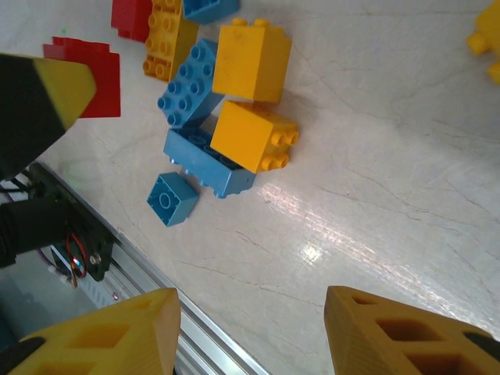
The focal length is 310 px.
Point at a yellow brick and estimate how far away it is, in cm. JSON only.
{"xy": [252, 52], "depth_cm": 17.0}
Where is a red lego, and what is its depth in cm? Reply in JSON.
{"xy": [129, 13], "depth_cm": 22.4}
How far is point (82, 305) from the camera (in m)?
0.425
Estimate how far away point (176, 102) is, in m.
0.226
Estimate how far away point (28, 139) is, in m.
0.148
